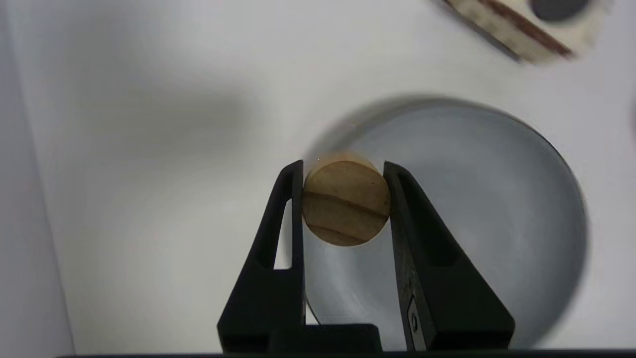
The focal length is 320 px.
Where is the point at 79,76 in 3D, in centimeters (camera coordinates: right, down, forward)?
(-19.4, -8.2, 26.2)

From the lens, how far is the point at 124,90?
263mm

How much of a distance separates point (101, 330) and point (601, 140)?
0.462 m

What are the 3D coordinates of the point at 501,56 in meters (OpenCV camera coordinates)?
(0.149, -0.096, 0.255)

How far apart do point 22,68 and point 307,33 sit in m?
0.236

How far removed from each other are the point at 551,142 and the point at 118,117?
1.177 feet

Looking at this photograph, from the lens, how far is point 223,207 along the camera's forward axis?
0.272 m

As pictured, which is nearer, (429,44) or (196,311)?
(429,44)

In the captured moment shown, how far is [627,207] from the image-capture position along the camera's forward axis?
0.875 ft

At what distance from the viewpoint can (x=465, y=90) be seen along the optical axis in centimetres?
25.8

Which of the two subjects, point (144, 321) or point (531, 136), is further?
point (144, 321)

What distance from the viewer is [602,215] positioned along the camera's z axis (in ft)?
0.879

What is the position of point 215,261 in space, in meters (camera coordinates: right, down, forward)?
(-0.086, 0.074, 0.278)

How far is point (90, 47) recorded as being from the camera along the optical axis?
0.259 metres

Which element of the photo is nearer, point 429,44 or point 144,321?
point 429,44

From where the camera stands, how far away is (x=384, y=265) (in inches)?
10.64

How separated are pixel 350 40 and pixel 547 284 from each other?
251 millimetres

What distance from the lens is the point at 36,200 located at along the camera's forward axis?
27.2cm

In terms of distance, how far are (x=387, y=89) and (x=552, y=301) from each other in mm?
216

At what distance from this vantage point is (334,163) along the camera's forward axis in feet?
0.369

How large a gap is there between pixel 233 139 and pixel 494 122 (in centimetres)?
20.7
